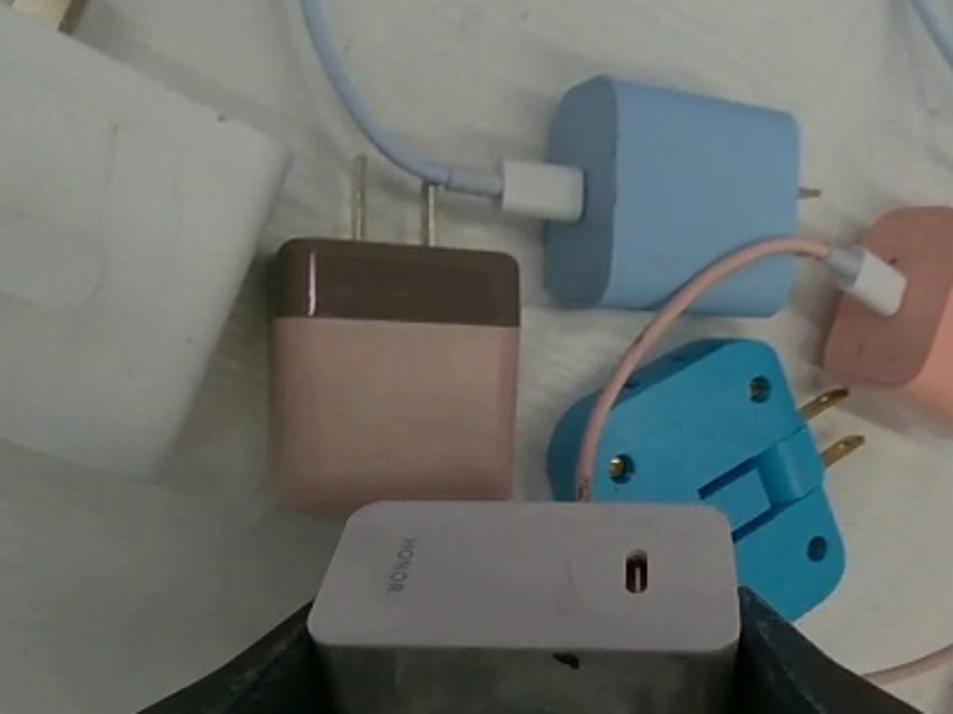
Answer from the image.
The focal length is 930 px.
### If someone who confuses left with right were asked to point at the object on the left here, which would they point at, the white charger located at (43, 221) or the blue adapter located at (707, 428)?
the blue adapter

### Suppose a check flags an error unless the white charger sits right of the gripper from the camera's view. Would the check pass?
no

### Does hugging the right side of the frame give less or more clearance from the blue adapter than hugging the left side?
less

### Suppose a person claims the blue adapter is farther from the lens than the plug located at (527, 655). Is that person wrong or right?
right

